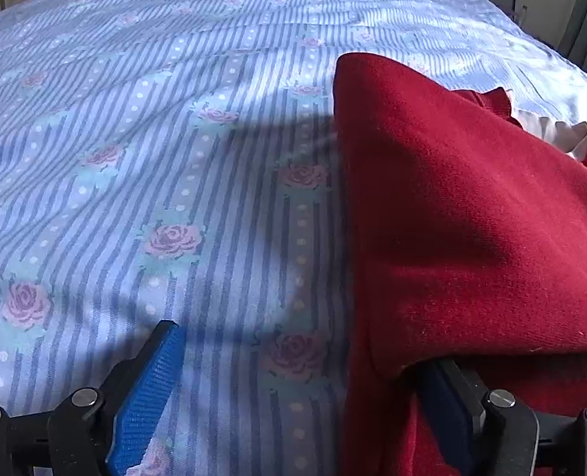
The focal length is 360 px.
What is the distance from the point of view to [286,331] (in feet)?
0.384

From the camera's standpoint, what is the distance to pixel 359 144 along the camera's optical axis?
14.5 centimetres

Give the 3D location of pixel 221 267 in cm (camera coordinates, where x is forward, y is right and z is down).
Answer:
(12.9, -2.6, 1.1)

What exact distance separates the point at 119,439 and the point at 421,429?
0.086m

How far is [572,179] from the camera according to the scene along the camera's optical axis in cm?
16.8

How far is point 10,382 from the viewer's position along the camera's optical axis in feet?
0.276

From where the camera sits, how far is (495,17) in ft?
3.327

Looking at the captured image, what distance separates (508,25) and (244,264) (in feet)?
4.837

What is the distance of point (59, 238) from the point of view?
12.4 centimetres

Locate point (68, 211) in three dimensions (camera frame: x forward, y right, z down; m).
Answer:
(0.134, -0.097, -0.011)

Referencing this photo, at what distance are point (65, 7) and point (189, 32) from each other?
291 mm

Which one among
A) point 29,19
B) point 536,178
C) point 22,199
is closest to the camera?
point 22,199

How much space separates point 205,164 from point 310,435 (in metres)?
0.125

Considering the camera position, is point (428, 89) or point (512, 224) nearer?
point (512, 224)

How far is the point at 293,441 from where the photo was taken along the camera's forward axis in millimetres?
94

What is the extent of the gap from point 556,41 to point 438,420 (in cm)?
278.2

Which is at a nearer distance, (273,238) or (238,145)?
(273,238)

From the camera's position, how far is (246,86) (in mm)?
212

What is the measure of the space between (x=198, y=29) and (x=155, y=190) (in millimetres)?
231

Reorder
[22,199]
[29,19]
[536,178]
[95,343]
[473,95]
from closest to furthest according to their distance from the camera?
[95,343], [22,199], [536,178], [473,95], [29,19]

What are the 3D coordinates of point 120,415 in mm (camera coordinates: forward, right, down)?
(66, -38, 39)

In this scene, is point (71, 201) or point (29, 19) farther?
point (29, 19)

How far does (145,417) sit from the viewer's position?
77 millimetres
